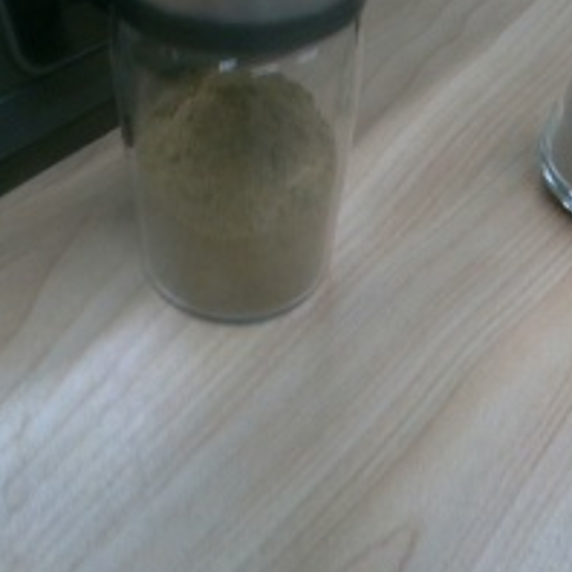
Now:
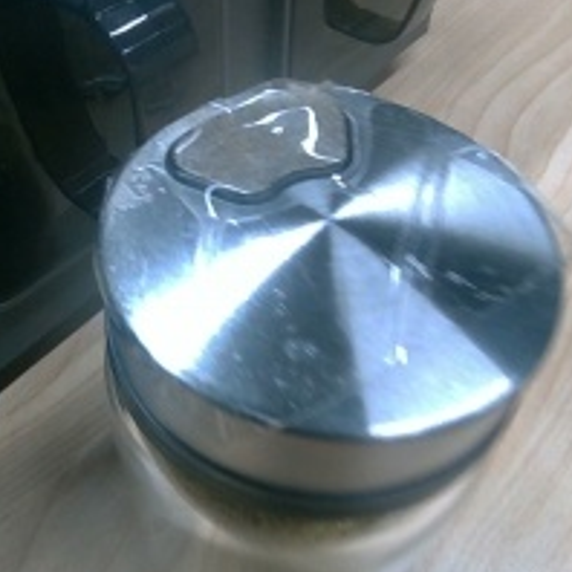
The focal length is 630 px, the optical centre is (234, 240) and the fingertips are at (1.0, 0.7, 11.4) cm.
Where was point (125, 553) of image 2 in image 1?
[128, 264]
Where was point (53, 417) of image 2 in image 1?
[75, 190]
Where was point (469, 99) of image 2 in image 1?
out of view
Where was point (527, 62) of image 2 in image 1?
out of view
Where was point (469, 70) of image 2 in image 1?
out of view
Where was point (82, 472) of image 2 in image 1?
[98, 220]
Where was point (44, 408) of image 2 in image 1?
[69, 185]
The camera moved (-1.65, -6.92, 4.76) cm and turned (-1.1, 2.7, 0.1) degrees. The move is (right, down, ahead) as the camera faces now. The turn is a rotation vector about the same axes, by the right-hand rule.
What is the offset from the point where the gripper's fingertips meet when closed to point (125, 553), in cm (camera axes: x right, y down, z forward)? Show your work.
In image 1: (128, 264)
Lens distortion: small
Corrected for the turn = (128, 264) rotated by (1.1, -2.7, -0.1) degrees = (97, 252)
Disparity in y = 252 - 553 = -301 px
Pixels from centre = 252 - 240 = 12 px
Depth = (focal length × move down - pixels from centre × move ahead) / disparity = (630 × (-6.92) - 12 × 4.76) / (-301) = (-4359.6 - 57.12) / (-301) = -4416.72 / (-301) = 14.7 cm
Right of the camera = (x - centre x) × depth / focal length = (125 - 234) × 14.7 / 630 = -2.5 cm
Down from the camera = (y - centre y) × depth / focal length = (553 - 240) × 14.7 / 630 = 7.3 cm
From the fingertips = (right, down, depth) - fingertips = (-2.5, 7.3, 14.7) - (1.0, 0.7, 11.4) = (-3.5, 6.6, 3.3) cm
Between the fingers? no
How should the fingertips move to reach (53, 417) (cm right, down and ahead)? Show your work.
In image 1: (75, 190)
Lens distortion: small
Corrected for the turn = (75, 190) rotated by (1.1, -2.7, -0.1) degrees = (43, 177)
Disparity in y = 177 - 417 = -240 px
Pixels from centre = 177 - 240 = -63 px
Depth = (focal length × move down - pixels from centre × move ahead) / disparity = (630 × (-6.92) - (-63) × 4.76) / (-240) = (-4359.6 - (-299.88)) / (-240) = -4059.72 / (-240) = 16.9 cm
Right of the camera = (x - centre x) × depth / focal length = (53 - 234) × 16.9 / 630 = -4.9 cm
Down from the camera = (y - centre y) × depth / focal length = (417 - 240) × 16.9 / 630 = 4.7 cm
From the fingertips = (right, down, depth) - fingertips = (-4.9, 4.7, 16.9) - (1.0, 0.7, 11.4) = (-5.9, 4.0, 5.5) cm
Between the fingers? no
